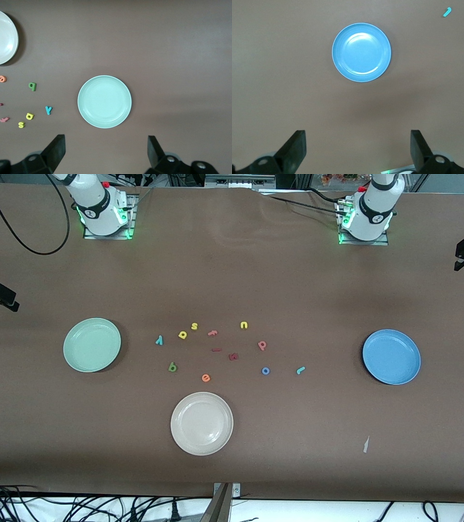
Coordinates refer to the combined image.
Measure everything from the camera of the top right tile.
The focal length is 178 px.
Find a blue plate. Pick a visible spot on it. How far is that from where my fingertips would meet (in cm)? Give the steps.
Where the fingertips would meet: pixel (358, 133), depth: about 16.4 cm
Blue plate: pixel (361, 52), depth: about 61.0 cm
Ahead = object depth - fingertip depth = 61.0 - 16.4 = 44.6 cm
Right of the fingertips: about -1.9 cm
Down from the fingertips: about -11.1 cm
Total distance = sqrt(ahead^2 + right^2 + down^2) = sqrt(44.6^2 + (-1.9)^2 + (-11.1)^2) = 46.0 cm
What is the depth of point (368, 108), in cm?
64.8
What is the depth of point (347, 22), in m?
0.601
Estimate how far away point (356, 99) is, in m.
0.644
